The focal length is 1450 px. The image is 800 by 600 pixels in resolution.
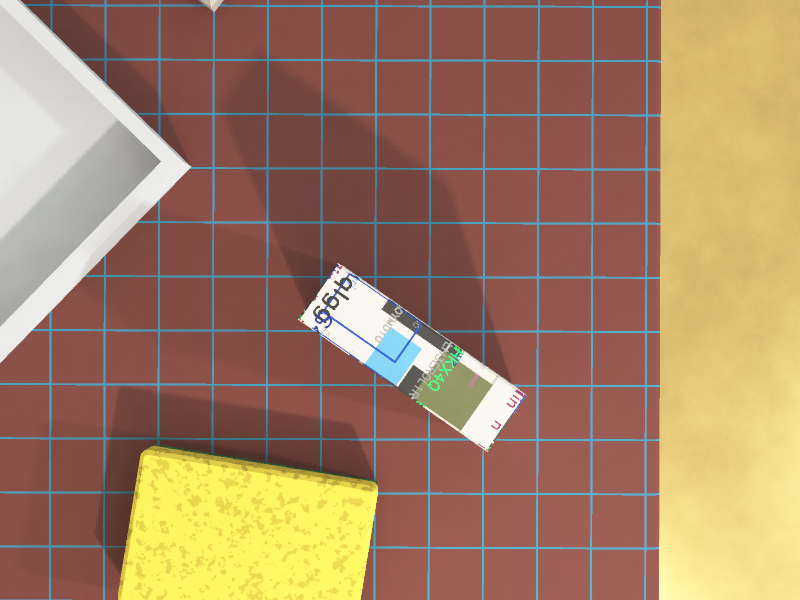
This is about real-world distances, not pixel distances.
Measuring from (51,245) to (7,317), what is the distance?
37 millimetres

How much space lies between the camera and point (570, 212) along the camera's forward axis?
25.38 inches

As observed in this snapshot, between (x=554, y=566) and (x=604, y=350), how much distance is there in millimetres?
99

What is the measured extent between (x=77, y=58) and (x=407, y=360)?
19.8cm

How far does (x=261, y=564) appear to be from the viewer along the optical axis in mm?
619

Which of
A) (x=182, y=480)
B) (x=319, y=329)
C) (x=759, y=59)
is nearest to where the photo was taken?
(x=319, y=329)

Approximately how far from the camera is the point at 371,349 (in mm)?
570

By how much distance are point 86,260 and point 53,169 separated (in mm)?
50

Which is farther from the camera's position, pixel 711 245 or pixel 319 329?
pixel 711 245

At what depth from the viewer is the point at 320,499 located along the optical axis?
0.619m

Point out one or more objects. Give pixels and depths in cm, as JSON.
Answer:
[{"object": "sponge", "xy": [244, 530], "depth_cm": 61.9}]

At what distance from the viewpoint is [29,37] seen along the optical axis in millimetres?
641

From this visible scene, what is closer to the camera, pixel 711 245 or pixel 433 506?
pixel 433 506

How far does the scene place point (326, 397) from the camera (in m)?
0.645

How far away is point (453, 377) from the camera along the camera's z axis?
57.0 cm

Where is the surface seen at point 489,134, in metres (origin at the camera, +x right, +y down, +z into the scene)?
(0.040, -0.074, 0.644)

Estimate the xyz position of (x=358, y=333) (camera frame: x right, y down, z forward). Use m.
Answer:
(-0.016, 0.013, 0.570)

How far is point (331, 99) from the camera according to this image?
0.644 m
